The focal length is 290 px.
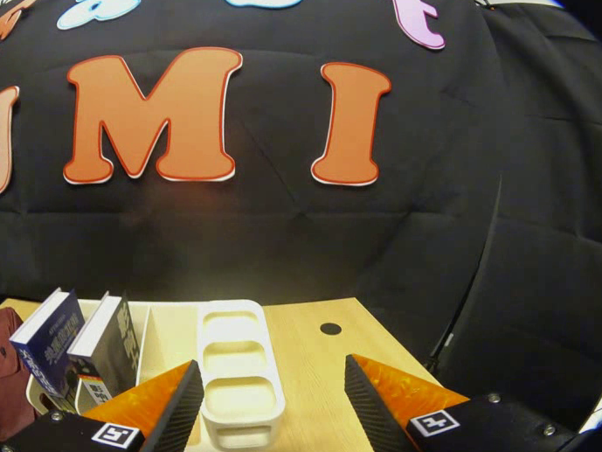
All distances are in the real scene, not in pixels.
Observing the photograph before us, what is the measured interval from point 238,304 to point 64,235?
446 millimetres

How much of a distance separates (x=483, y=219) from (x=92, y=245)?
106.8 cm

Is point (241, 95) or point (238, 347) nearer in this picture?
point (238, 347)

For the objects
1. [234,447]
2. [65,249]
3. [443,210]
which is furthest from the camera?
[443,210]

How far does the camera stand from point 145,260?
1.780 ft

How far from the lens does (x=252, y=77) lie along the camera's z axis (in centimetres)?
45.2

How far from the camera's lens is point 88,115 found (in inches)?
14.97

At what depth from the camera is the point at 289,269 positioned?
2.140 feet

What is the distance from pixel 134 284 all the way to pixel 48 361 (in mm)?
384

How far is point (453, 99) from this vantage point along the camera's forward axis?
0.595 m

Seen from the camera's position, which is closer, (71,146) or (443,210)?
(71,146)

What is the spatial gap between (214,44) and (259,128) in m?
0.219

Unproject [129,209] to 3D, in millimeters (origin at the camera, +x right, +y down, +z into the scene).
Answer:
(-338, -42, 483)

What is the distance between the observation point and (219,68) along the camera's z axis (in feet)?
1.399

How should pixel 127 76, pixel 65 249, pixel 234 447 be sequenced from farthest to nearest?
pixel 65 249, pixel 127 76, pixel 234 447

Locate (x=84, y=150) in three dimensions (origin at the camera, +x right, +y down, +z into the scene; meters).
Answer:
(-0.409, -0.176, 0.404)

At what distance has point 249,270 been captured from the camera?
62.6 centimetres

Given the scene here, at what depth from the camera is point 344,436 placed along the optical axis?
0.330 m

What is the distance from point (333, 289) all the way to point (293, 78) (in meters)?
0.578

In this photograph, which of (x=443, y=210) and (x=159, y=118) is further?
(x=443, y=210)

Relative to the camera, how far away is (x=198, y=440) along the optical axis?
0.282 meters

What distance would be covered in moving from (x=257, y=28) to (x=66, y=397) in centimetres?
76.4

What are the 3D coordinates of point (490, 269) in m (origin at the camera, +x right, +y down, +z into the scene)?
(0.607, 0.141, 0.728)
